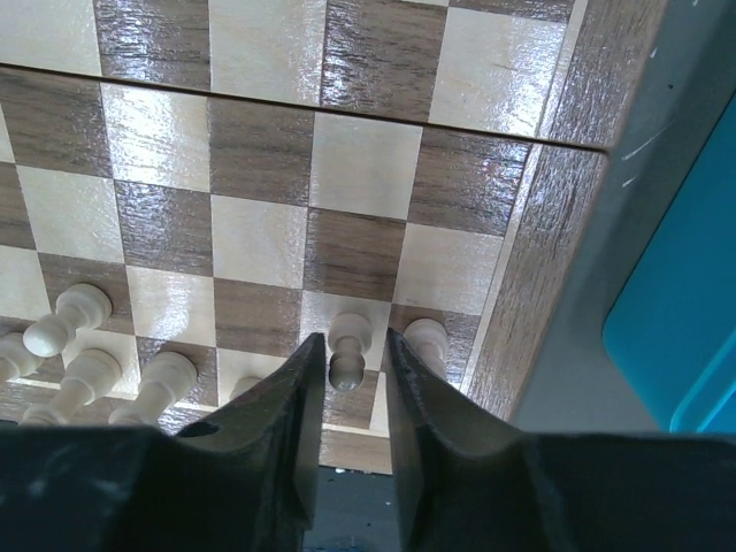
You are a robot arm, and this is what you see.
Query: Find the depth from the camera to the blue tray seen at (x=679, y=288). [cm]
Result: About 14.3 centimeters
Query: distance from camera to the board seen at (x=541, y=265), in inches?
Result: About 5.6 inches
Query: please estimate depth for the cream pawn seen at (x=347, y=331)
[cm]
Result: About 15.2 centimeters
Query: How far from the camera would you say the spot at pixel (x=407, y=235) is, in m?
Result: About 0.141 meters
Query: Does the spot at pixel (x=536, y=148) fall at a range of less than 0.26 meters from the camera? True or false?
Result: True
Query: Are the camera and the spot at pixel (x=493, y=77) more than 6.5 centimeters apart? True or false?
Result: True
